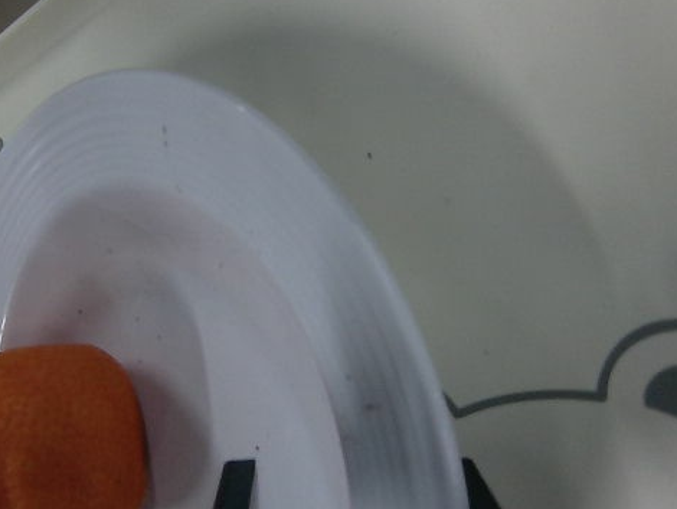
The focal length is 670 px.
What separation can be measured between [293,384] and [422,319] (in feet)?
0.124

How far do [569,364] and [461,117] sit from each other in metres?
0.065

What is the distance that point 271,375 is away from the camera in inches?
7.03

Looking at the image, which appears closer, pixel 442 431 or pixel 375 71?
pixel 442 431

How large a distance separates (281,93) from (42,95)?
0.122m

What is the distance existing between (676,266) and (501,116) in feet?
0.169

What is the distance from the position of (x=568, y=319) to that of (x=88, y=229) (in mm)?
128

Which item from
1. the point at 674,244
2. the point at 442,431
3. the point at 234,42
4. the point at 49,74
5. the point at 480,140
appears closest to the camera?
the point at 442,431

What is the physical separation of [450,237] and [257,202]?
5.9cm

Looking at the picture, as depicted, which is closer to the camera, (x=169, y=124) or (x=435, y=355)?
(x=169, y=124)

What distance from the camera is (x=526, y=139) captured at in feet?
0.529

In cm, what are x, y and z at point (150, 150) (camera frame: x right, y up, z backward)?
(-4.3, 2.4, -15.2)

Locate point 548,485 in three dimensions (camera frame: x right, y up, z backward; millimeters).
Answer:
(49, -55, -162)

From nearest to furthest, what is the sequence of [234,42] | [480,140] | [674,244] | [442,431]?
[442,431] → [674,244] → [480,140] → [234,42]

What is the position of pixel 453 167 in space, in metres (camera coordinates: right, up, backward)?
(0.029, 0.022, -0.172)

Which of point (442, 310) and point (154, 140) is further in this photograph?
point (442, 310)

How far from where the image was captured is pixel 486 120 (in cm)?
16.7

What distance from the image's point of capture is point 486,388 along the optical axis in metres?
0.169

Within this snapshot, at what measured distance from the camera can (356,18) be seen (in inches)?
7.29

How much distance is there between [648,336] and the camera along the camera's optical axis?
0.149 m

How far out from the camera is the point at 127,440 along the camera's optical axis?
198 millimetres

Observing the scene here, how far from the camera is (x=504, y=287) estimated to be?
0.543 ft

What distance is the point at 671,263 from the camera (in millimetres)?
146
